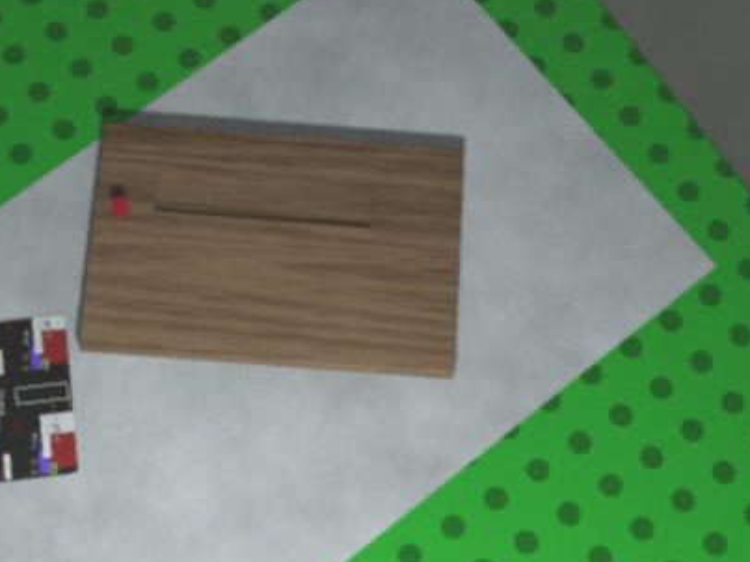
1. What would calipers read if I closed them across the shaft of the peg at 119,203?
0.8 cm
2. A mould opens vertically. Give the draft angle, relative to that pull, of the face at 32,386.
90°
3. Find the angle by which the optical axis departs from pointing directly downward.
20°
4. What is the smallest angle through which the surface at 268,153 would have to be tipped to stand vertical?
90°
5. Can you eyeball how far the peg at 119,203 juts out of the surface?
1.0 cm
